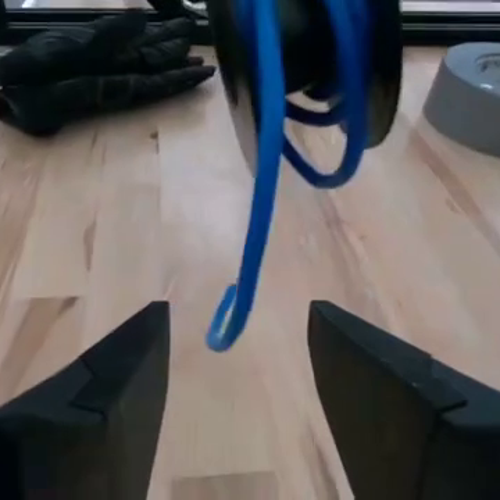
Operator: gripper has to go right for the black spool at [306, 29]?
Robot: yes
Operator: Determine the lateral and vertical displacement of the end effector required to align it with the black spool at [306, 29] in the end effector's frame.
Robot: right 0.5 inches; up 2.6 inches
